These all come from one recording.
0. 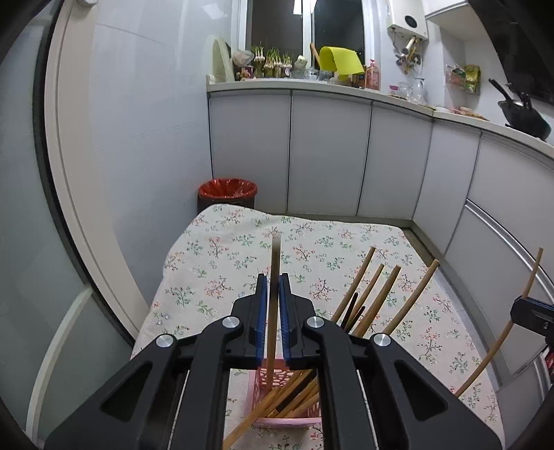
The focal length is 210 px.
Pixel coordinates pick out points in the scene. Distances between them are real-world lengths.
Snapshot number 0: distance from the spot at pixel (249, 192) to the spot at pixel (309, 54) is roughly 1.26 meters
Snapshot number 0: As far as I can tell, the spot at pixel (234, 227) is 0.54 meters from the camera.
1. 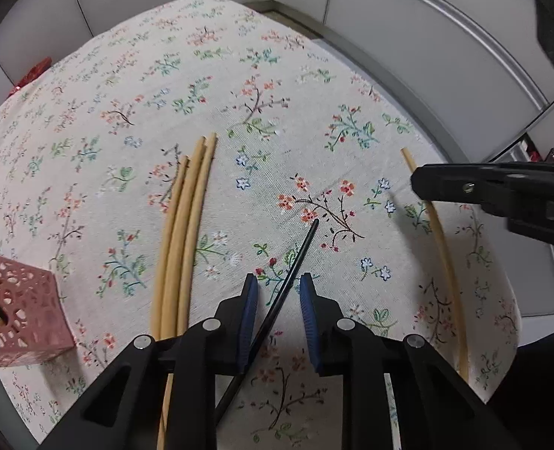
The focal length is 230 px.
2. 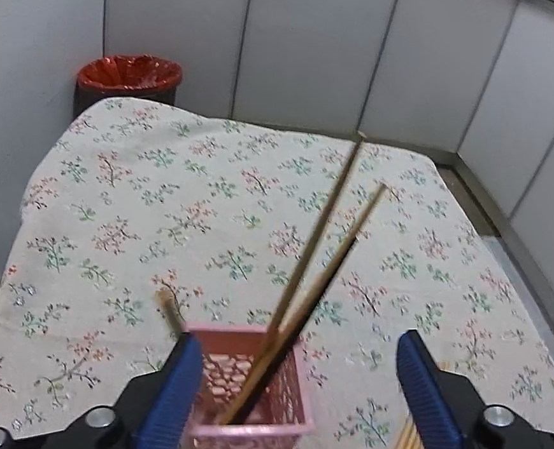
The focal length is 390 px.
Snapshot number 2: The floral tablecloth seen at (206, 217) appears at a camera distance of 0.46 meters.
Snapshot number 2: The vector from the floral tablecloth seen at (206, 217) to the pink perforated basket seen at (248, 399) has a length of 0.26 meters.
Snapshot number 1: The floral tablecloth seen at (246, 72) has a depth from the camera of 0.19 meters.
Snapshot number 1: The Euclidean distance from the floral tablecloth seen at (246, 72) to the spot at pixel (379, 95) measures 0.13 meters.
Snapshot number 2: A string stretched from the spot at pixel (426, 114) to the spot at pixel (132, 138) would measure 1.00 meters.
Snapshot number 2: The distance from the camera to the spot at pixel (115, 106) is 0.57 meters.
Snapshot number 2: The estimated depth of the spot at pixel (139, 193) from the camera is 0.47 meters.
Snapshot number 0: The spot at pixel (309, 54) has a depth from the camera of 1.19 meters.
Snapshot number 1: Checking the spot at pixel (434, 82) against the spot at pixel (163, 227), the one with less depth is the spot at pixel (163, 227).
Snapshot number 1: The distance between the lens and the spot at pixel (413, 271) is 0.14 meters.
